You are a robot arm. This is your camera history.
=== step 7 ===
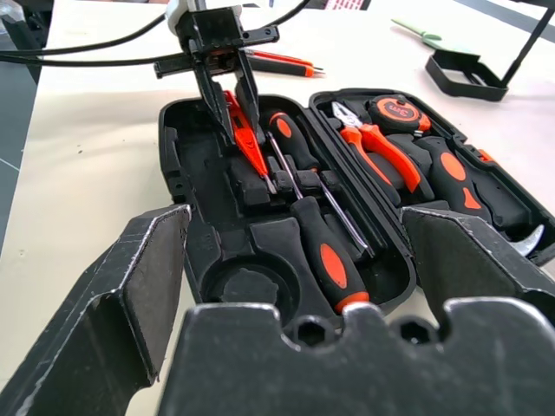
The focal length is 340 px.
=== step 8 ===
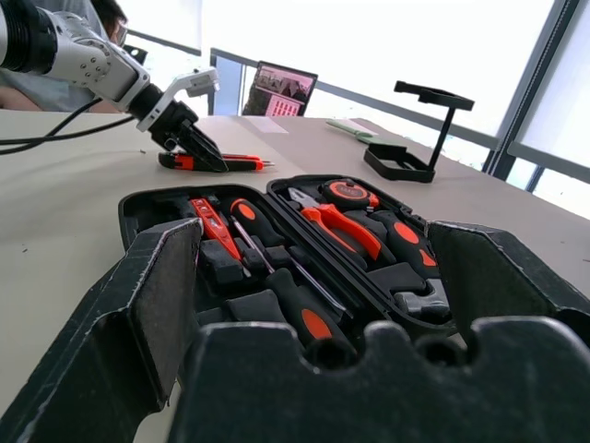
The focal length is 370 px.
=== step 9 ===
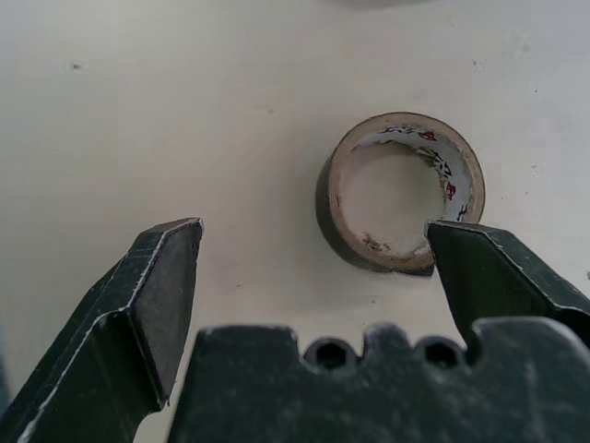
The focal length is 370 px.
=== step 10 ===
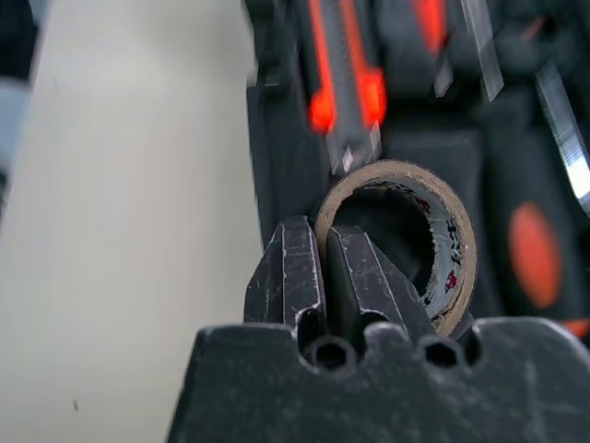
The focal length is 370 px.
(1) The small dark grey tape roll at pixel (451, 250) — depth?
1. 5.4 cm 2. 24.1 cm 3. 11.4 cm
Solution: 3.
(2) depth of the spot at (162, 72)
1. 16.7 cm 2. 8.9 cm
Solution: 1.
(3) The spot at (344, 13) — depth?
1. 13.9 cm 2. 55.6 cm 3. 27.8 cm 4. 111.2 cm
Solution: 1.
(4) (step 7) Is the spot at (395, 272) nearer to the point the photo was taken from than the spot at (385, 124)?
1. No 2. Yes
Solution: 2.
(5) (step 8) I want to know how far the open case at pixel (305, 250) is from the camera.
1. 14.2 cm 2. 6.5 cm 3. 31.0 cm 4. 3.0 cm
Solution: 3.
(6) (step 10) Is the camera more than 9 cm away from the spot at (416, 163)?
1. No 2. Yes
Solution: 2.
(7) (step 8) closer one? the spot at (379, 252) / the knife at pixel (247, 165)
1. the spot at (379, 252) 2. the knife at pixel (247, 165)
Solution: 1.
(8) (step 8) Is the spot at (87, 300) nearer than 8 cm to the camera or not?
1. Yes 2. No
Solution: 1.
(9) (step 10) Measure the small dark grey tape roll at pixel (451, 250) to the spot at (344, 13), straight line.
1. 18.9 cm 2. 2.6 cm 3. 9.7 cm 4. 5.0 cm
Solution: 3.
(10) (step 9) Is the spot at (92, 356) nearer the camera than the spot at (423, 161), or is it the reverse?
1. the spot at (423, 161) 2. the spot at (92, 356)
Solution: 2.
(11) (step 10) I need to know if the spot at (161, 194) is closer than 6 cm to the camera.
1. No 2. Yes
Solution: 1.
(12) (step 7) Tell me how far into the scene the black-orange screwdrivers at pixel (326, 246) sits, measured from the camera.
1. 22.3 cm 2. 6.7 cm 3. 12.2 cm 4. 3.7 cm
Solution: 1.
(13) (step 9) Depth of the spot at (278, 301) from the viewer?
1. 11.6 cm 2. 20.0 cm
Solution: 1.
